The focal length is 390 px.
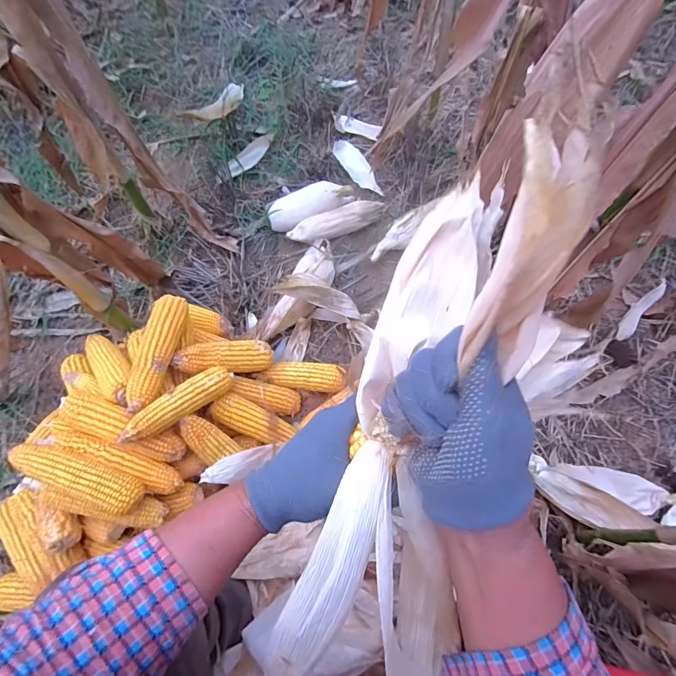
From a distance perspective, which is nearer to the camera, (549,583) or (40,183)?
(549,583)

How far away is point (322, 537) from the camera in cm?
25.1

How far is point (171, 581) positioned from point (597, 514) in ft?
2.44

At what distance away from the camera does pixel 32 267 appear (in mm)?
639

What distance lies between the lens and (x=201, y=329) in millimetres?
851

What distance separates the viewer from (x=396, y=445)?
0.935 ft

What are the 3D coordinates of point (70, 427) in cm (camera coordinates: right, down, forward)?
(-43.6, 14.5, 63.0)

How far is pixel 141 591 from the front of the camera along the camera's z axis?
0.26m

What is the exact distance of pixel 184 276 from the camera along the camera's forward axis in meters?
0.95

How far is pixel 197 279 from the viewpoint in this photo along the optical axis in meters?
0.94

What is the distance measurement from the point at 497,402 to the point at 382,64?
4.491 feet

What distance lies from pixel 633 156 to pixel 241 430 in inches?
27.70

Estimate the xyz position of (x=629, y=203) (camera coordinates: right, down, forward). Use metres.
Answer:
(0.358, -0.165, 0.474)

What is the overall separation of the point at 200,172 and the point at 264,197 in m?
0.19

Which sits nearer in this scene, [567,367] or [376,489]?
[376,489]

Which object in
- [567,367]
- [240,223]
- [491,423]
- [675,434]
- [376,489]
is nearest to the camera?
[491,423]

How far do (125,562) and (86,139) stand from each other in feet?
1.70

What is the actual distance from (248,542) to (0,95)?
171.8cm

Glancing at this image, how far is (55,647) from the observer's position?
22.9 cm

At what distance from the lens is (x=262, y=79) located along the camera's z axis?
4.331ft

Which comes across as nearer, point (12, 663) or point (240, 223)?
point (12, 663)

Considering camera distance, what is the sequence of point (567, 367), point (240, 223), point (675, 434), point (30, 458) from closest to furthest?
point (567, 367), point (30, 458), point (675, 434), point (240, 223)

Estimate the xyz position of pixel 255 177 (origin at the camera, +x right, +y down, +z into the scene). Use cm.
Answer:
(-23.9, -46.5, 111.7)
